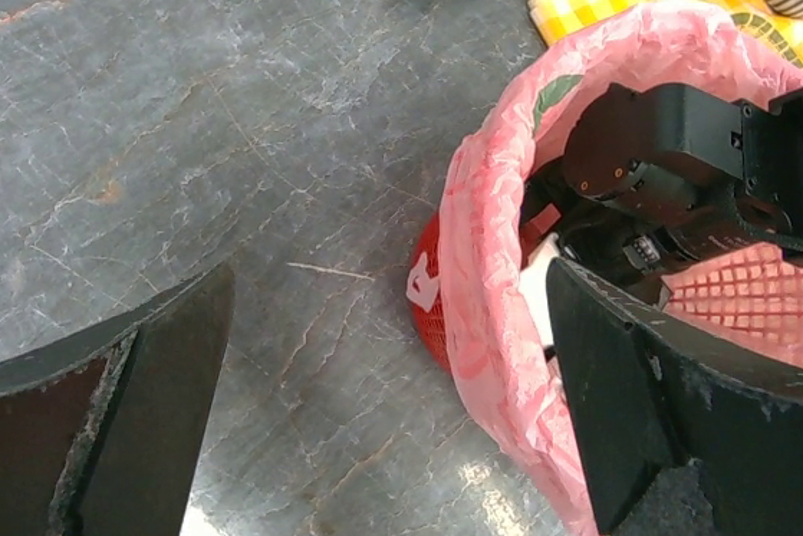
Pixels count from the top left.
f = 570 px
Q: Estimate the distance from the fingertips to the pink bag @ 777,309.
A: From the end effector fingertips to the pink bag @ 777,309 it is 31.3 centimeters.
